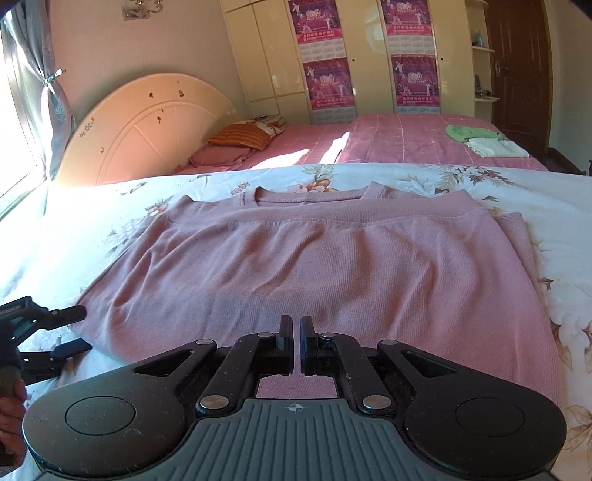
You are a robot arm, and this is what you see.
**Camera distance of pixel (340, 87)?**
The camera is 203.2 cm from pixel (340, 87).

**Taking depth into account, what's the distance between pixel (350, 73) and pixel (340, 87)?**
Around 16.1 cm.

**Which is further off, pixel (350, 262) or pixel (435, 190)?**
The farther one is pixel (435, 190).

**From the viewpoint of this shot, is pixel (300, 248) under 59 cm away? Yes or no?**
Yes

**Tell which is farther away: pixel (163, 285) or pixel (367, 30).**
It would be pixel (367, 30).

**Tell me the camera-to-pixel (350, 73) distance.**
About 192.1 cm from the camera.

